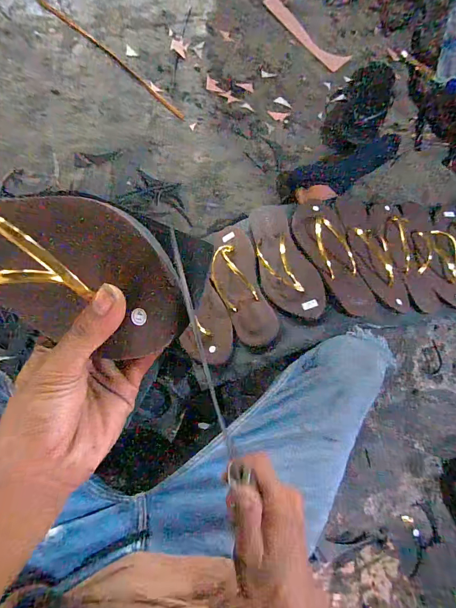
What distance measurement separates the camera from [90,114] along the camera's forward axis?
75.8 cm

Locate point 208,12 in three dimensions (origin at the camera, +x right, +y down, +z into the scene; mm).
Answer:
(-50, -736, 832)

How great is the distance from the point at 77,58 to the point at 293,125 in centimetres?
53.3

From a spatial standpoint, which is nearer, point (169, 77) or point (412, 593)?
point (412, 593)

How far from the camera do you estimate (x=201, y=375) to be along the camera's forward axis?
21.11 inches

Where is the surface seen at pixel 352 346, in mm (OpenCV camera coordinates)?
(195, 66, 516)

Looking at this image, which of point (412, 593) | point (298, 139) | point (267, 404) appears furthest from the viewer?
point (298, 139)

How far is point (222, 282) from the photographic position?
589 mm

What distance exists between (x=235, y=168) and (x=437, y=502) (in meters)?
0.837

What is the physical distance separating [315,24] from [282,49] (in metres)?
0.164

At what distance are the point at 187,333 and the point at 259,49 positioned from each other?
0.738 m

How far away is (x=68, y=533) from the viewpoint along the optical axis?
36.1 cm

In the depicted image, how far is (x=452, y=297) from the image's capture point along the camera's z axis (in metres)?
0.665

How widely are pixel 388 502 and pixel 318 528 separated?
10.44 inches

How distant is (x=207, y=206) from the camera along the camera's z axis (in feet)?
2.421

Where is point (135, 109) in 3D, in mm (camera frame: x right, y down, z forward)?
(-213, -450, 768)

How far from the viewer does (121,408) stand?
0.246m

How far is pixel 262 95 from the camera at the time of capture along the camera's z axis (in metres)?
0.800

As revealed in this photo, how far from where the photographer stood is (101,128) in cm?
75.0

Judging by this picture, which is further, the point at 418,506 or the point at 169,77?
the point at 169,77

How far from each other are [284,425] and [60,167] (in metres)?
0.680

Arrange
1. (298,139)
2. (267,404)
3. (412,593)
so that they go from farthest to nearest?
(298,139)
(412,593)
(267,404)

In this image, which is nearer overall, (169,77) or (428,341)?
(428,341)
